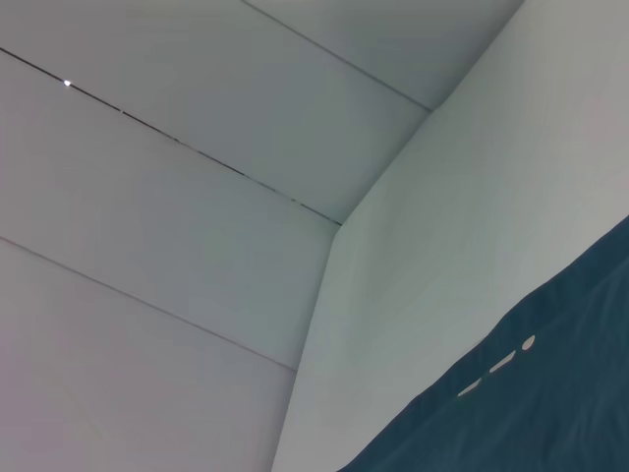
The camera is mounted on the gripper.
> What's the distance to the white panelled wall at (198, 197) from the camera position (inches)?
48.0
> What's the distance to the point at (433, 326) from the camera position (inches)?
25.9
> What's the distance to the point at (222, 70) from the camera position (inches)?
43.5
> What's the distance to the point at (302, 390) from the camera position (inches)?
40.7
